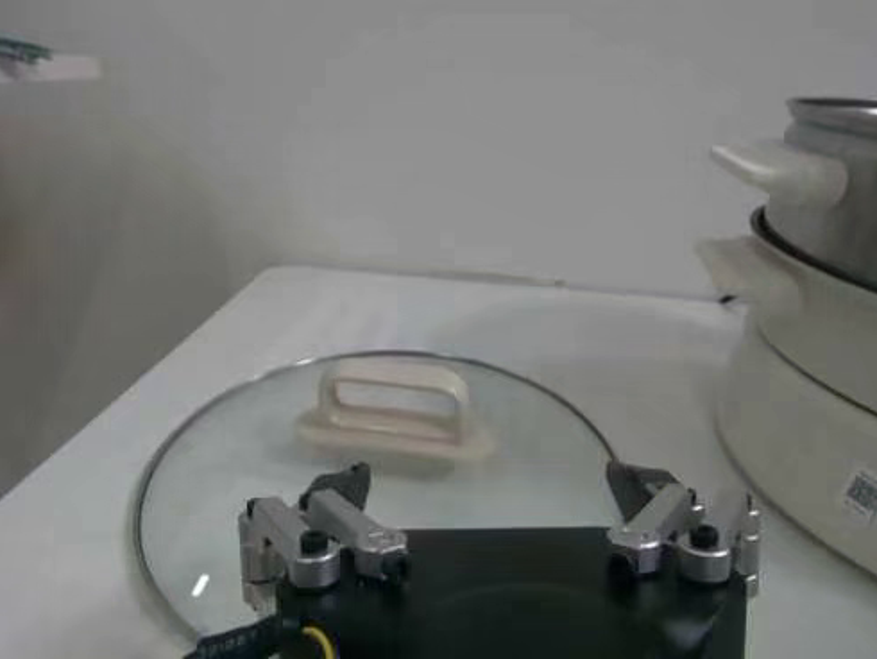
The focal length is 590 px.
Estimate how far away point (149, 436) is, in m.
0.38
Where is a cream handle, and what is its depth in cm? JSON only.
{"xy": [802, 178], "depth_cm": 28.0}
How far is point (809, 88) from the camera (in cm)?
54.2
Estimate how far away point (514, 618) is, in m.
0.13
